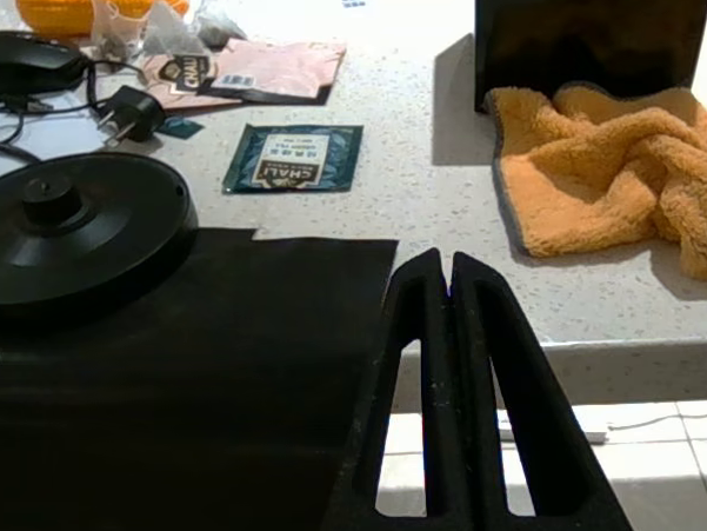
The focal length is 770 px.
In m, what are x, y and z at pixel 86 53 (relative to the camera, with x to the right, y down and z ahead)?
(-0.205, -0.163, 0.608)

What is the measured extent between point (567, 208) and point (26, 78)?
38.8 cm

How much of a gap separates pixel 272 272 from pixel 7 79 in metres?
0.299

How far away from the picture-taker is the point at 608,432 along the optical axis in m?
1.323

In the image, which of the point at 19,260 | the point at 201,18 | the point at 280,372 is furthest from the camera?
the point at 201,18

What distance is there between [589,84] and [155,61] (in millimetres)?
309

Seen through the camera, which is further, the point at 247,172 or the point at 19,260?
the point at 247,172

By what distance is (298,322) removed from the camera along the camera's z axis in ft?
1.117

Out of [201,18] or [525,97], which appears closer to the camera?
[525,97]

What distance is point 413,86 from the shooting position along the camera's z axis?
20.81 inches

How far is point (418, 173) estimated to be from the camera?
0.437 m

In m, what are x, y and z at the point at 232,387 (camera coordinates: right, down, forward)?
(-0.050, 0.051, 0.318)

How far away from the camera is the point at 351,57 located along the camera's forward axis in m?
0.575

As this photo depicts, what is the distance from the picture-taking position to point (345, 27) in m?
0.622

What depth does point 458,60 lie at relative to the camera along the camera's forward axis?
1.834ft

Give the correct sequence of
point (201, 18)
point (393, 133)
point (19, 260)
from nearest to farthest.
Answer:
point (19, 260) < point (393, 133) < point (201, 18)

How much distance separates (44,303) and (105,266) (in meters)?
0.032

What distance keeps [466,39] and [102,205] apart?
0.319 meters

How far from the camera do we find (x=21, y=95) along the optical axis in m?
0.541

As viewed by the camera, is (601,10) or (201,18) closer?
(601,10)

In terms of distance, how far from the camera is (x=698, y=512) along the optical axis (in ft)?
3.926

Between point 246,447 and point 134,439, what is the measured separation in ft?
0.162

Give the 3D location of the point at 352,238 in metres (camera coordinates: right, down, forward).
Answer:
(0.000, -0.013, 0.385)
